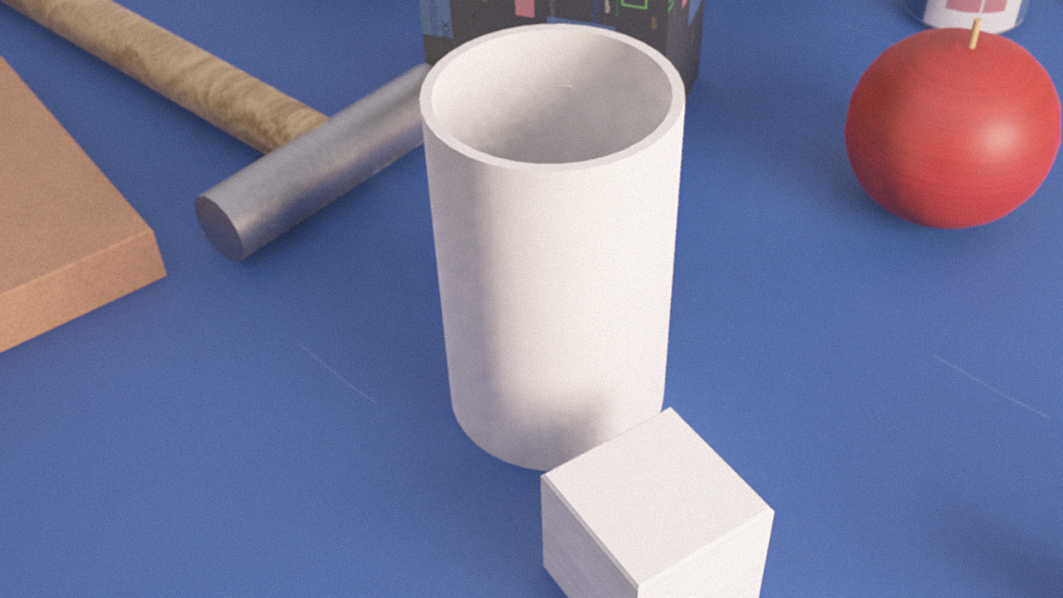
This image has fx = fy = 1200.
Input: Would you say the hammer @ (252,116) or the spot at pixel (191,26) is farther from the camera?
Output: The spot at pixel (191,26).
Input: Is the cube @ (653,519) at a shallower depth than the spot at pixel (800,54)? Write 1 for yes and 0 for no.
Output: 1
Input: Would the mug @ (553,234) be more than 20 in from the camera in this shot? Write 1 for yes and 0 for no.
Output: 0
Input: what is distance of the spot at pixel (361,260) to the camera
Use inches.
Output: 17.0 in.
Input: The spot at pixel (580,449): less than 7 in from camera? Write 1 for yes and 0 for no.
Output: 0
Input: In this picture, how far from the camera is the spot at pixel (626,41)? Use inches.
Output: 12.8 in.
